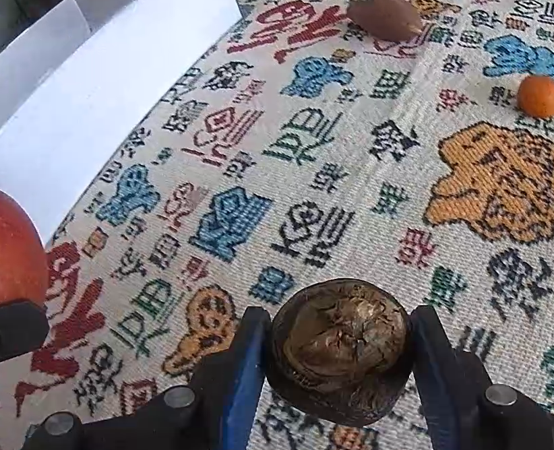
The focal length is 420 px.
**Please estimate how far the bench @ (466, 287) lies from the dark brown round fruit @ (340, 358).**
118mm

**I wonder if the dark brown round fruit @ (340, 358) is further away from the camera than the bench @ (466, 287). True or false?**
false

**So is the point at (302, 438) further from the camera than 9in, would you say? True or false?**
false

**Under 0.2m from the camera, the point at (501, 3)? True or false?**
false

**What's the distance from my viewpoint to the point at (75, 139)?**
320mm

